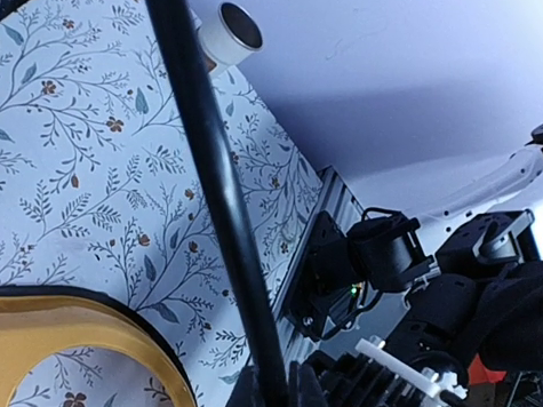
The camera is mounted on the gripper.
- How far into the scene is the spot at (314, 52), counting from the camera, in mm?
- 563 mm
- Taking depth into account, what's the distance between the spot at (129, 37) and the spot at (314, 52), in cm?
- 28.3 cm
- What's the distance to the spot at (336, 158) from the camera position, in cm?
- 66.5 cm
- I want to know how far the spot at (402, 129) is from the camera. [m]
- 0.599 m
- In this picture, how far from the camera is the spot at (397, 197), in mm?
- 683 mm
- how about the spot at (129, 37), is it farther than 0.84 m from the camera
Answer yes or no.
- No
